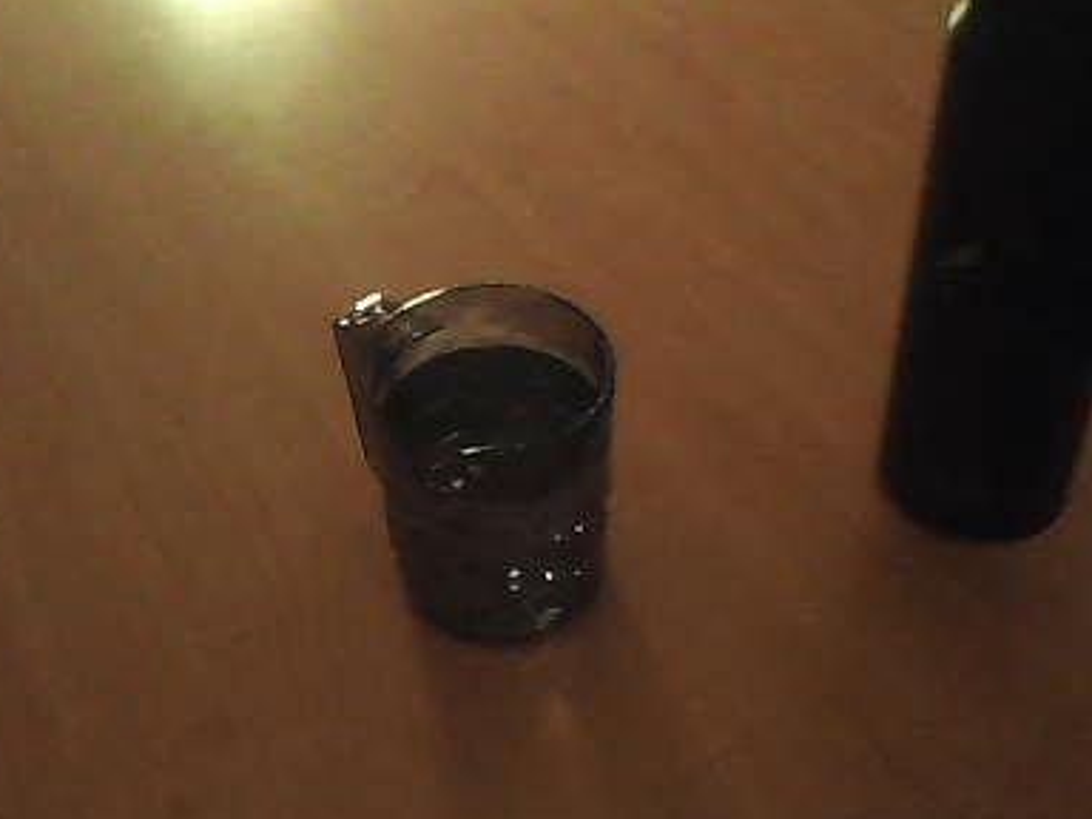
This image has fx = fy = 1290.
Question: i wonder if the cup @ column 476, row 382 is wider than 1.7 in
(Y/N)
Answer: Y

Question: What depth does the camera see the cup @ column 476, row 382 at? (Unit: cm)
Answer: Depth: 44.1 cm.

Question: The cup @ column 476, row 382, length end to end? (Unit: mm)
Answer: It's about 120 mm long.

